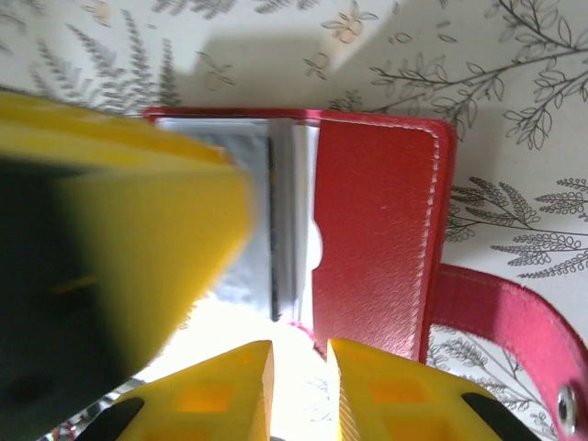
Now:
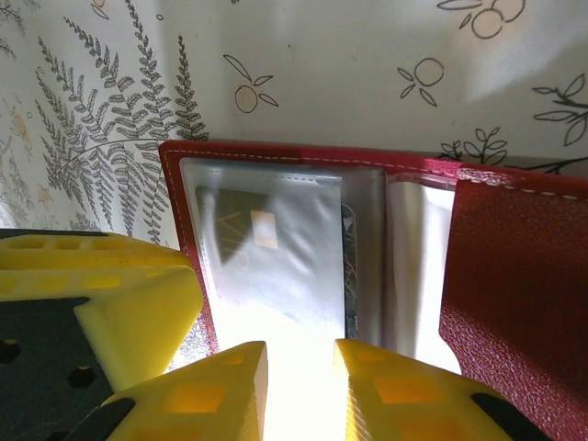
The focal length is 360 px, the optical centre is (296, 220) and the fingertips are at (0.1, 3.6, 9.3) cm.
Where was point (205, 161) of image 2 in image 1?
[178, 119]
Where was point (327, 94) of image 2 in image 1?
[265, 75]
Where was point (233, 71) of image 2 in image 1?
[205, 63]
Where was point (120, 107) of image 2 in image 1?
[112, 92]
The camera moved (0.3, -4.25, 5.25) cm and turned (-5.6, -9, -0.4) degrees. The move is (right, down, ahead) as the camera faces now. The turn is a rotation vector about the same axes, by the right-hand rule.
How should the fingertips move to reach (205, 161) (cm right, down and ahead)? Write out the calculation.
Match in image 1: (178, 119)
Lens distortion: small
With the camera's turn undone = (178, 119) rotated by (5.6, 9, 0.4) degrees = (236, 84)
Disparity in y = 84 - 161 = -77 px
Pixels from centre = 84 - 220 = -136 px
Depth = (focal length · move down - pixels from centre · move ahead) / disparity = (360 · (-4.25) - (-136) · 5.25) / (-77) = (-1530 - (-714)) / (-77) = -816 / (-77) = 10.6 cm
Right of the camera = (x - centre x) · depth / focal length = (205 - 296) · 10.6 / 360 = -2.7 cm
Down from the camera = (y - centre y) · depth / focal length = (161 - 220) · 10.6 / 360 = -1.7 cm
From the fingertips = (right, down, depth) - fingertips = (-2.7, -1.7, 10.6) - (0.1, 3.6, 9.3) = (-2.8, -5.3, 1.3) cm
Would the fingertips close on that exact spot? no
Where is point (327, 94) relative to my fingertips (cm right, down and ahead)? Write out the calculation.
Match in image 1: (265, 75)
Lens distortion: small
With the camera's turn undone = (265, 75) rotated by (5.6, 9, 0.4) degrees = (323, 32)
Disparity in y = 32 - 94 = -62 px
Pixels from centre = 32 - 220 = -188 px
Depth = (focal length · move down - pixels from centre · move ahead) / disparity = (360 · (-4.25) - (-188) · 5.25) / (-62) = (-1530 - (-987)) / (-62) = -543 / (-62) = 8.8 cm
Right of the camera = (x - centre x) · depth / focal length = (327 - 296) · 8.8 / 360 = 0.8 cm
Down from the camera = (y - centre y) · depth / focal length = (94 - 220) · 8.8 / 360 = -3.1 cm
From the fingertips = (right, down, depth) - fingertips = (0.8, -3.1, 8.8) - (0.1, 3.6, 9.3) = (0.7, -6.7, -0.5) cm
Would the fingertips close on that exact spot? no
